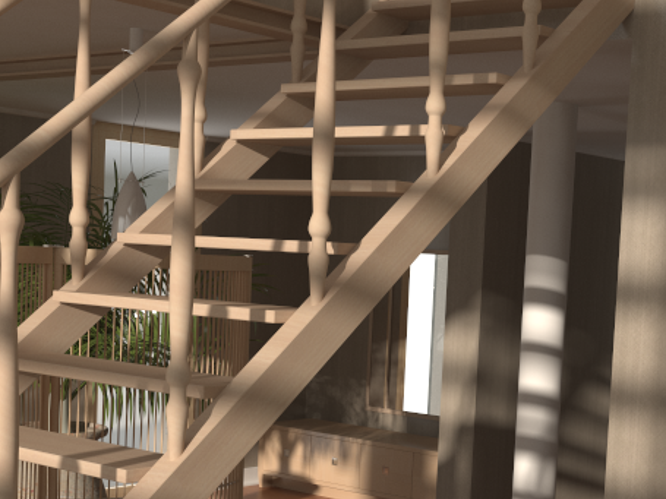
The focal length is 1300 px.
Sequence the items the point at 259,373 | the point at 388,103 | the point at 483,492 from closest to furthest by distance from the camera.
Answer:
the point at 259,373
the point at 388,103
the point at 483,492

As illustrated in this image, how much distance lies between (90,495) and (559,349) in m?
2.45

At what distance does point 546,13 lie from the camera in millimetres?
4361

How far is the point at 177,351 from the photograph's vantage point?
9.27 feet

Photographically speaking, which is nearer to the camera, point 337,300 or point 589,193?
point 337,300

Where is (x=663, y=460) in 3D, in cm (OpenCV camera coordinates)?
(104, 66, 399)

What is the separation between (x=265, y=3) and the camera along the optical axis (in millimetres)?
4442

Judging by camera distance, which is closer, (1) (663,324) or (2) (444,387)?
(1) (663,324)

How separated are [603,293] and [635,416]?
428 centimetres

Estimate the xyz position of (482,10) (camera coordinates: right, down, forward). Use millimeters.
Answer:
(510, -808, 4469)

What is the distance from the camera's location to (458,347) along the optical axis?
7.38 m

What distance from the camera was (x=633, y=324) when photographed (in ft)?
13.4

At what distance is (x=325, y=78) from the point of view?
123 inches

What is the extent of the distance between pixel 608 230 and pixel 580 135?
1224 mm

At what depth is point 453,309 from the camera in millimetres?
7421

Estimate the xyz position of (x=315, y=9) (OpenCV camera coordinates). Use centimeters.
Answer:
(-5, -83, 461)

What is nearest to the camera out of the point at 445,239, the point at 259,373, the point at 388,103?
the point at 259,373

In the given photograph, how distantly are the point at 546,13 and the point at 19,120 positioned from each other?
14.1 ft

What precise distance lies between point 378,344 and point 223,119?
2.30 metres

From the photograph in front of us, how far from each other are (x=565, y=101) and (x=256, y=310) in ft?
10.0

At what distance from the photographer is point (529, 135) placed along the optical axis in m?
7.42

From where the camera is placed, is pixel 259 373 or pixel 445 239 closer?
pixel 259 373

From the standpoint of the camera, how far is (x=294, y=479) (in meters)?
8.93
